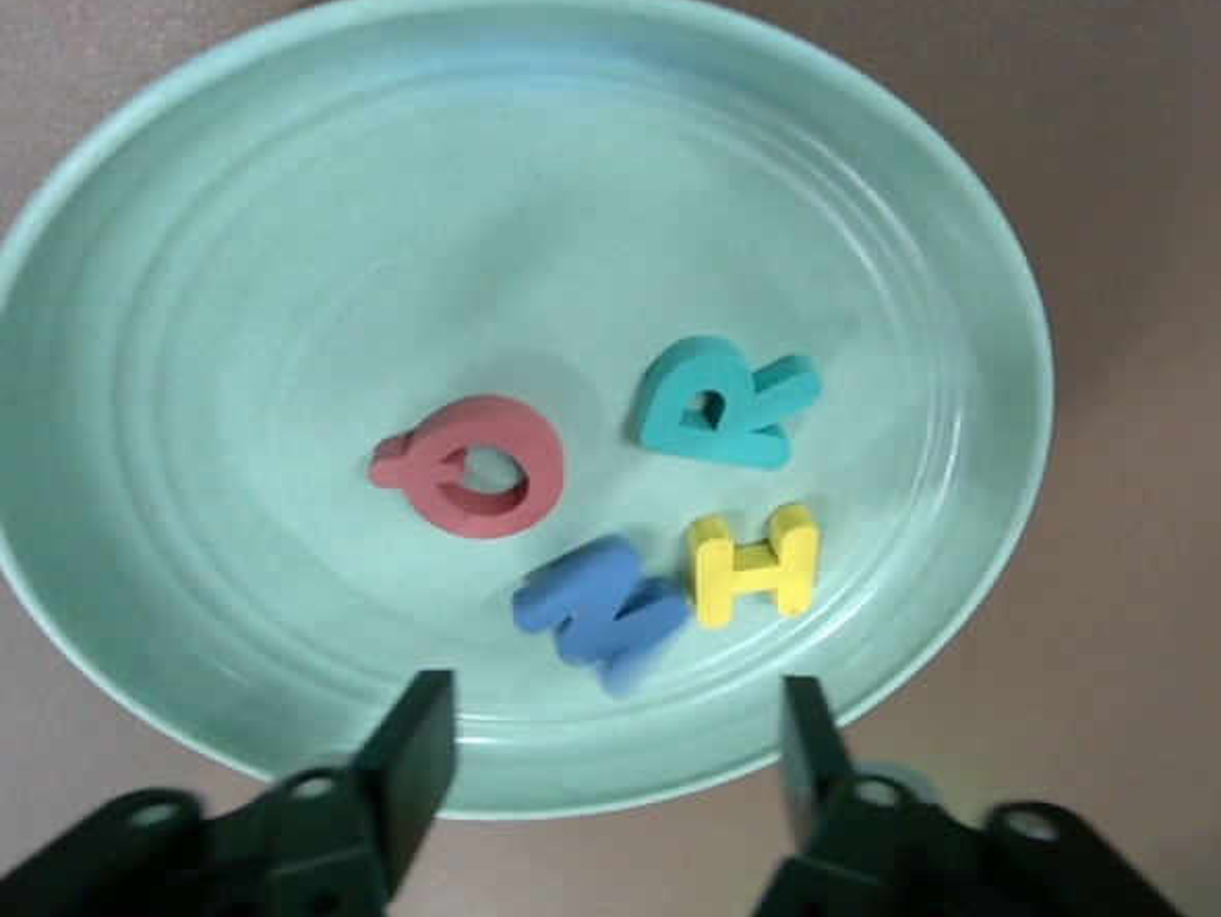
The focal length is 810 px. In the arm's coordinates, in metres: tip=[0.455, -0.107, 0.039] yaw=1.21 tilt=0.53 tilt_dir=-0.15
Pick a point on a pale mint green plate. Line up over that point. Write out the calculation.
Pale mint green plate: at (410, 199)
Where the gripper would land: (606, 605)
Offset right in the image ≈ -0.027 m
Offset up in the image ≈ 0.100 m
Image right, in the arm's axes = (cos(yaw), sin(yaw)) = (cos(1.21), sin(1.21)) = (0.353, 0.936)
Image up, in the arm's axes = (-sin(yaw), cos(yaw)) = (-0.936, 0.353)
Move = offset right × image right + offset up × image up = -0.027 × (0.353, 0.936) + 0.100 × (-0.936, 0.353) = (-0.103, 0.010) m
New position = tip + move = (0.455, -0.107) + (-0.103, 0.010) = (0.352, -0.097) m
Distance to move = √((-0.103)² + 0.010²) = 0.103 m
Lined up before moving (within 0.02 m)? 0.103 ≥ 0.02, so no
